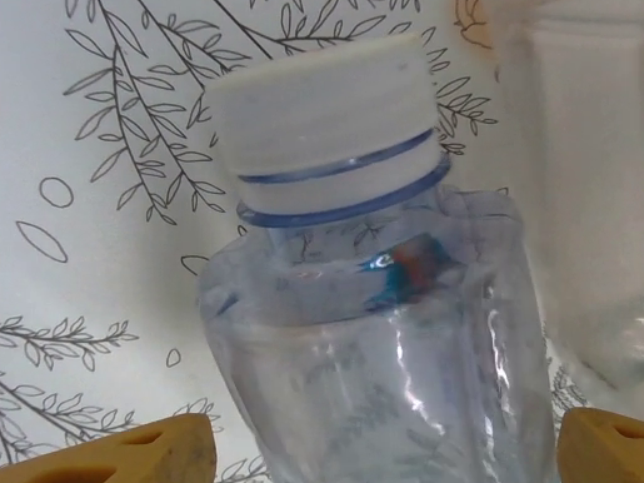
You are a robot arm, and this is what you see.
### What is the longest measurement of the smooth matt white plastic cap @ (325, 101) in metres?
0.045 m

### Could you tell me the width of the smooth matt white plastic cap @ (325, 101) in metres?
0.031 m

